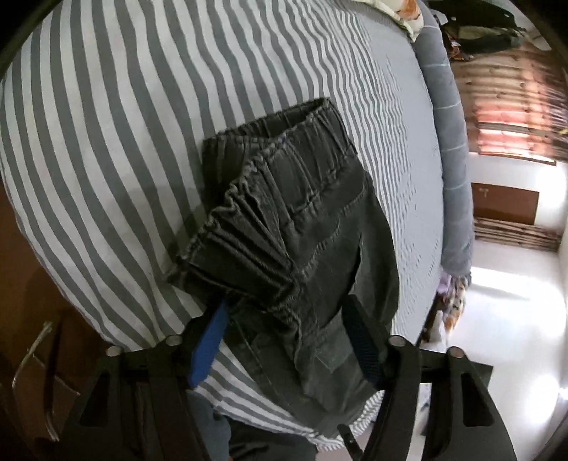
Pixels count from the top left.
Operator: How far off is the spot at pixel column 204, row 76 from whoever took this picture (inches)?
Robot: Roughly 4.0 in from the viewpoint.
Operator: what depth is the spot at pixel column 307, row 410 at
Report lengths in inches.
Robot: Maybe 10.4 in.
Operator: Of the two, the spot at pixel column 266, row 424 and the spot at pixel column 186, row 332, which one is farther back?
Robot: That would be the spot at pixel column 266, row 424.
